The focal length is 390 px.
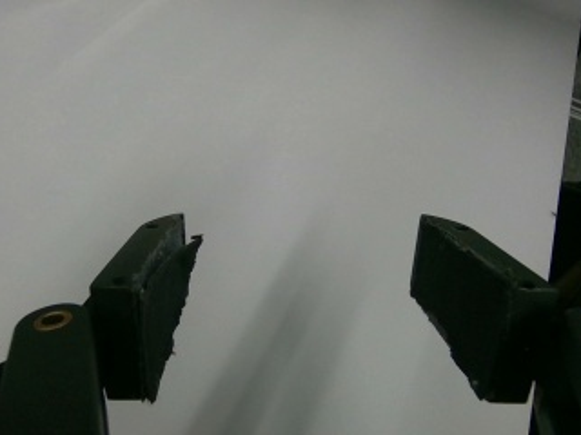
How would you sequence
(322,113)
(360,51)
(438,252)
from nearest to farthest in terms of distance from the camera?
1. (438,252)
2. (322,113)
3. (360,51)

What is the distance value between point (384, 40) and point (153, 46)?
0.502ft

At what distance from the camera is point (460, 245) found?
0.281ft

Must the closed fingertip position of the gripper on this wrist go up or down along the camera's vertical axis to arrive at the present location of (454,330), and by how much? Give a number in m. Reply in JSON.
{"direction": "down", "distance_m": 0.018}

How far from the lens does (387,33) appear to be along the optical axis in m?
0.28

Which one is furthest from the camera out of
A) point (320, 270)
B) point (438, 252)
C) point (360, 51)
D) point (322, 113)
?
point (360, 51)

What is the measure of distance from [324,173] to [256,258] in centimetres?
6.1

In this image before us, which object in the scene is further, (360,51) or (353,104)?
(360,51)

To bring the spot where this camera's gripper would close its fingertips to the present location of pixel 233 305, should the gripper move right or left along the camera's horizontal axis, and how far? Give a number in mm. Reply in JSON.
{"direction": "left", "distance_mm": 28}

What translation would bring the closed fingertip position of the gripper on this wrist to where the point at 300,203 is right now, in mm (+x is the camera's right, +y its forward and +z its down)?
(1, 84, -13)

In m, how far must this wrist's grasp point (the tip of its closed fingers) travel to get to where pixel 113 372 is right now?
0.06

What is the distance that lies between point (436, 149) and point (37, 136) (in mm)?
216

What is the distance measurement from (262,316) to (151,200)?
7.7 cm

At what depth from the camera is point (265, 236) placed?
185mm

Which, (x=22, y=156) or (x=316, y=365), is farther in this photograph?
(x=22, y=156)

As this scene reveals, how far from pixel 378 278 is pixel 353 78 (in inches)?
5.19

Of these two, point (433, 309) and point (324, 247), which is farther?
point (324, 247)

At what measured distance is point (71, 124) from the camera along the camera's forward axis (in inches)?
7.94

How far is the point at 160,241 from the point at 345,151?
0.15 metres

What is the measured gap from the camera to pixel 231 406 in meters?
0.15

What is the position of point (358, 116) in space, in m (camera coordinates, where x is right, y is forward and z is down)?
(0.039, 0.232, -0.059)

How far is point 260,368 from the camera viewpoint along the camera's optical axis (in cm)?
15.5

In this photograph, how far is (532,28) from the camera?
0.30 meters

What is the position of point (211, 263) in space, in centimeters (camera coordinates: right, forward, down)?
(-3.5, 17.4, 2.1)

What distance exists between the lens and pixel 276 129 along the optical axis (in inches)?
8.60

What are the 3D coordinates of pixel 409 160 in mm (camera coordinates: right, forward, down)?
(65, 221, -32)

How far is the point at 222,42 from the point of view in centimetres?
24.9
